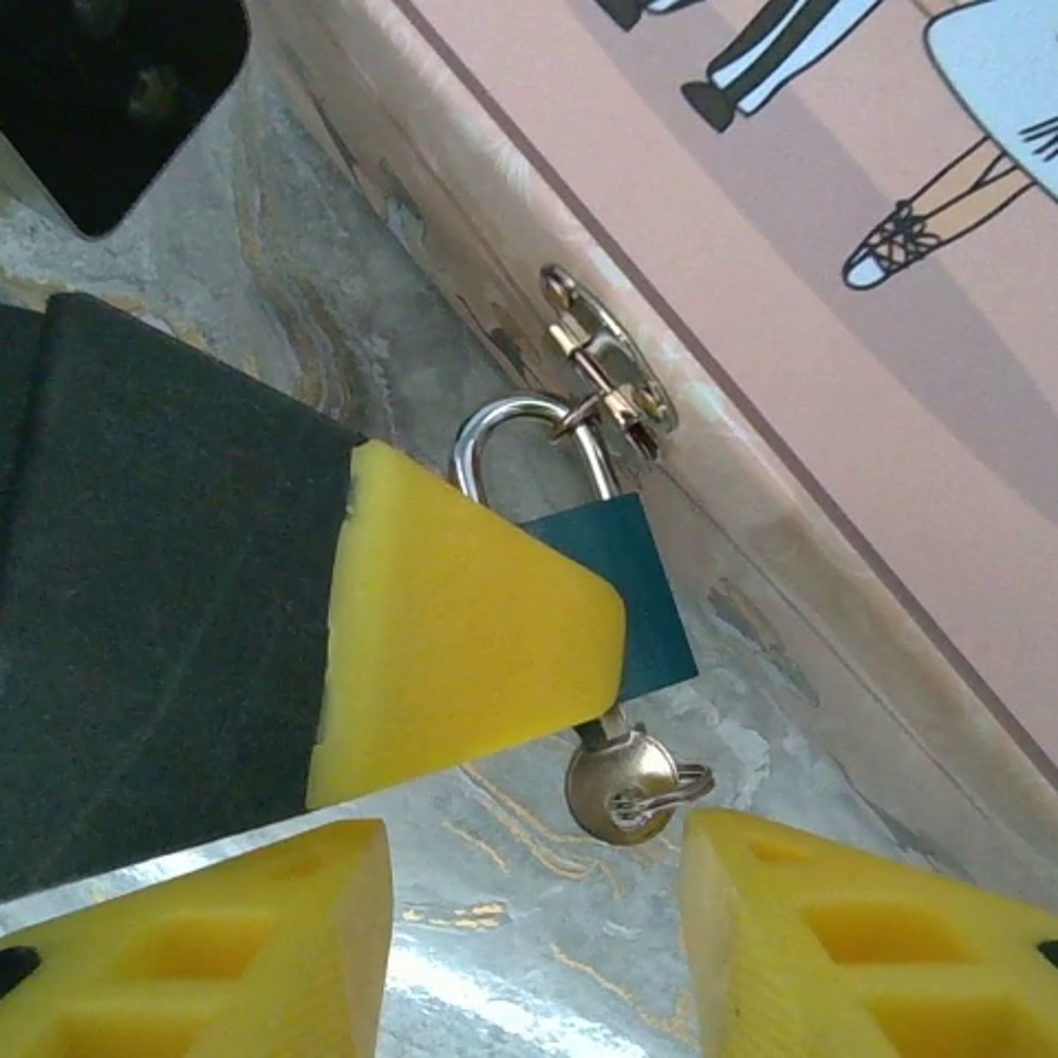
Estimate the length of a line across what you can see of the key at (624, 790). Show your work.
True size: about 1.4 cm
Opposite edges: (595, 836), (656, 741)
Size in the image = sqrt((656 - 595)^2 + (836 - 741)^2) = 113 px
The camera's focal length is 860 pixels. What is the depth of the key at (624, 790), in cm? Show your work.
Distance = focal length * true size / size in the image = 860 * 1.4 / 113 = 10.7 cm
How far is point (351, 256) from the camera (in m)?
0.20
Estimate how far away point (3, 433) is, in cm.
8.5
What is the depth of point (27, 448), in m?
0.08
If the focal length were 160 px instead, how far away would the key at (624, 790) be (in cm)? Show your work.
Distance = focal length * true size / size in the image = 160 * 1.4 / 113 = 2.0 cm
